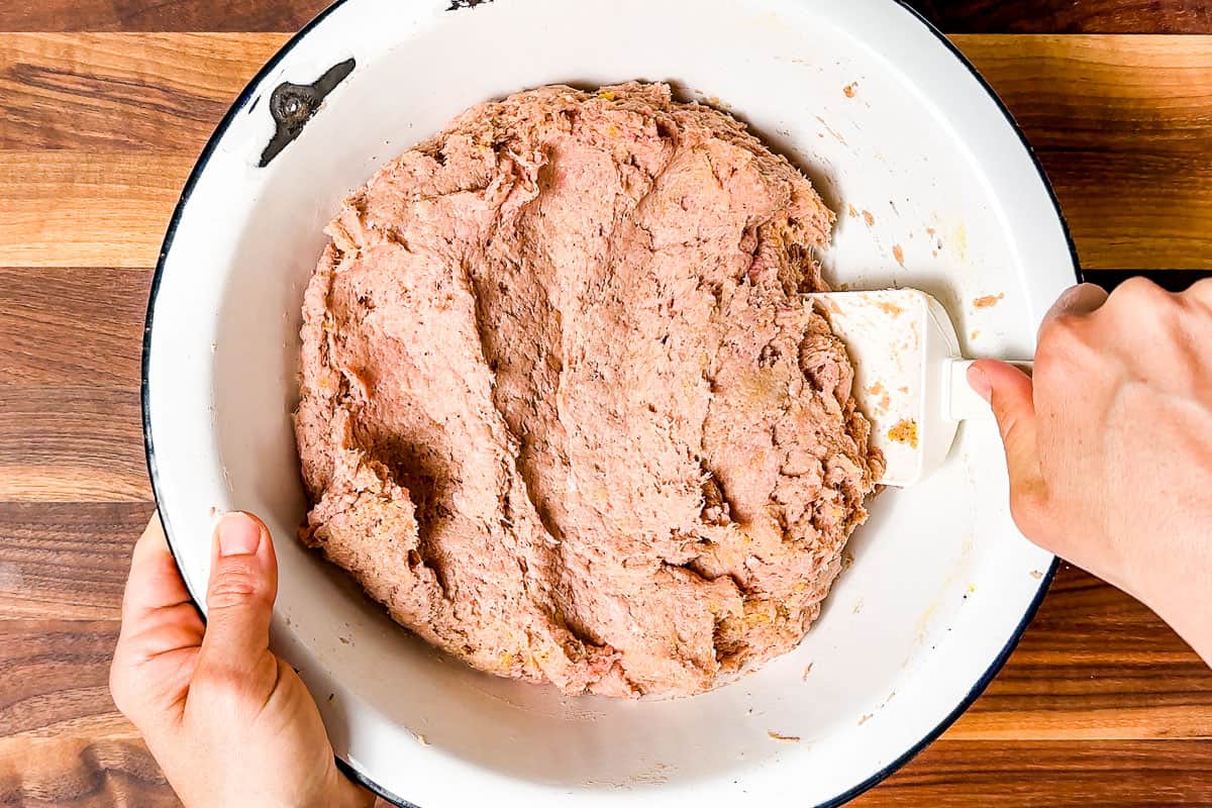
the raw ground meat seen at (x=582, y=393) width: 222 millimetres
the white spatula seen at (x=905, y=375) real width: 66 millimetres
